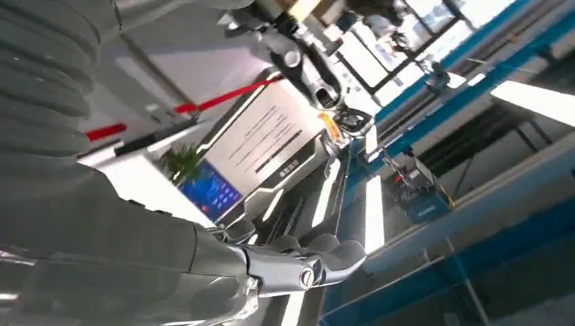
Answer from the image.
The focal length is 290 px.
Seen from the camera, point x=127, y=151 lies at a depth of 113 cm.
As for point x=121, y=141 and point x=380, y=49, the farther away is point x=380, y=49.
As the crow flies, point x=127, y=151 to point x=380, y=49 is 675 cm.
